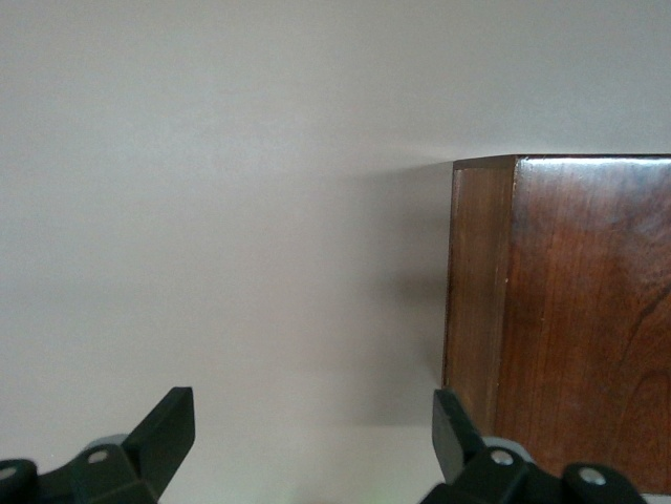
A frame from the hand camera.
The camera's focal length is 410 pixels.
Input: The point at (x=179, y=318) is how far from the camera (cm)? Digits only.
Output: 61.3
Input: the camera and the point at (x=655, y=334) less than 78 cm apart? Answer yes or no.
Output: Yes
Input: Find the distance between the point at (x=164, y=40) and the camera. (in cm) Digits only.
Output: 53.5
Input: What depth does the camera see the point at (x=403, y=174) at (cm)? Digits only.
Output: 56.5
Input: Quick check: how far is the point at (x=375, y=231) from the point at (x=85, y=365) (cm)? Digits only.
Output: 49.7
Input: Less than 90 cm between the lens and the point at (x=85, y=365)? Answer yes or no.
Output: Yes
Input: What depth would a depth sensor at the camera report for the point at (x=83, y=104) (cm)? Digits only.
Output: 55.3
